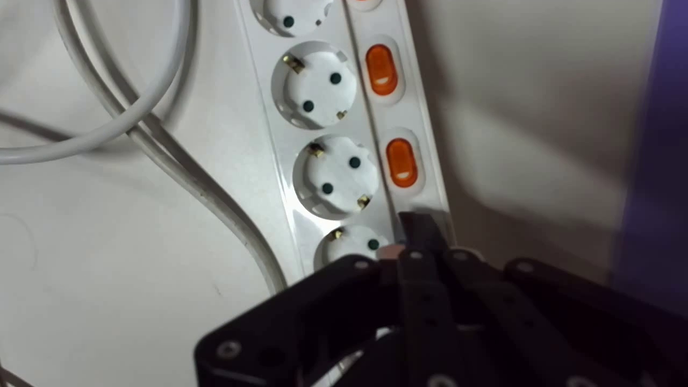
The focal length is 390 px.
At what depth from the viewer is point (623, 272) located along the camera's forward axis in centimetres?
20.0

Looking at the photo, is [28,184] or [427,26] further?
[28,184]

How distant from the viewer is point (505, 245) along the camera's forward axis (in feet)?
0.68

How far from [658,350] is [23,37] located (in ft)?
1.10

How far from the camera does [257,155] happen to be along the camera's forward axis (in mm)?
226

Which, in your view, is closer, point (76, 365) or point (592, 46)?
point (592, 46)

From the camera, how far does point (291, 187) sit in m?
0.19

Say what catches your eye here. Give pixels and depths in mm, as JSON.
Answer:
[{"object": "visible orange switch", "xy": [401, 163], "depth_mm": 179}]

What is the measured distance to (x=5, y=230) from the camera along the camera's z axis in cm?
26.1

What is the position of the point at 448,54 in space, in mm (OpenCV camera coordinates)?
(52, -72, 201)

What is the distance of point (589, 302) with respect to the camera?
0.10m

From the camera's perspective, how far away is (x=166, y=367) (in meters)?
0.25

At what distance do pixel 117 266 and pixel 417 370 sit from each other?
238mm

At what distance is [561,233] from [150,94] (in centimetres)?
23.4

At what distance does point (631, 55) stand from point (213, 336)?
0.708 feet

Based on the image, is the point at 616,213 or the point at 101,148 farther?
the point at 101,148

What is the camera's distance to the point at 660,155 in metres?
0.19

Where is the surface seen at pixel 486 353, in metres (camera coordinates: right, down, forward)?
(0.031, 0.035, 0.088)
